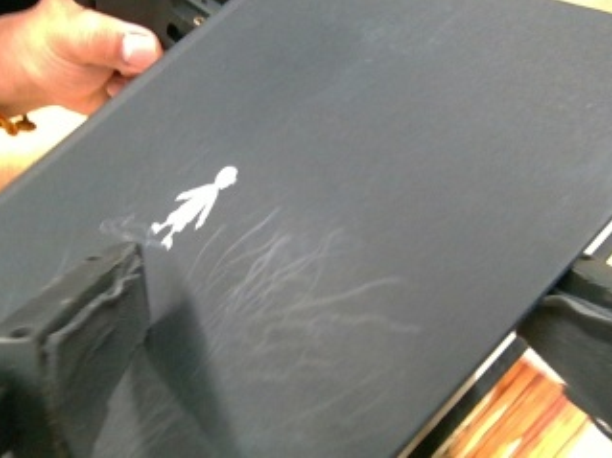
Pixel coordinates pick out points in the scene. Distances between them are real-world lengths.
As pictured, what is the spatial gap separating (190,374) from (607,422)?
0.248ft

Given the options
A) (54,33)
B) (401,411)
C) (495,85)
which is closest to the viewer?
(401,411)

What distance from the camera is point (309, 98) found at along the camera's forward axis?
5.11 inches

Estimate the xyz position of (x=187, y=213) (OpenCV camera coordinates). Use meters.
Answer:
(-0.030, -0.004, 0.104)

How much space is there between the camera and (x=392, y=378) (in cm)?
7.8

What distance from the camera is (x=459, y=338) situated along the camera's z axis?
0.078m

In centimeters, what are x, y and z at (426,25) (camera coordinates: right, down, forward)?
(3.4, -5.8, 11.9)

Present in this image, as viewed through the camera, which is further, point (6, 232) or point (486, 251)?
point (6, 232)

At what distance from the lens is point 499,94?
0.325 ft

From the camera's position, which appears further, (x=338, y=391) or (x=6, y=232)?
(x=6, y=232)

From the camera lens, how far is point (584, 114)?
9.2 cm

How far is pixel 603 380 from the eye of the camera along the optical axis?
0.226 ft

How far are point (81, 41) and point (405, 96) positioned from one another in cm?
16.1

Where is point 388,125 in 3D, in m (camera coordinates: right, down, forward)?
(0.020, -0.025, 0.103)

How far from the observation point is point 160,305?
0.094 m

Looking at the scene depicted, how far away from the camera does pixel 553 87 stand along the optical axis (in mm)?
97

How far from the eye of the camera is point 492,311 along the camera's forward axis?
3.09 inches

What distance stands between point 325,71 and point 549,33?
62mm

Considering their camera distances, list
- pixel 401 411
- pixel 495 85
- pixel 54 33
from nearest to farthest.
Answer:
pixel 401 411 → pixel 495 85 → pixel 54 33

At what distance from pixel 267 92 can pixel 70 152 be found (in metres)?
0.067

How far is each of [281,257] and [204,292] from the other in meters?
0.019

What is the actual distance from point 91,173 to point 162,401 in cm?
7.4

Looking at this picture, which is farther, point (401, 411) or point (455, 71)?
point (455, 71)
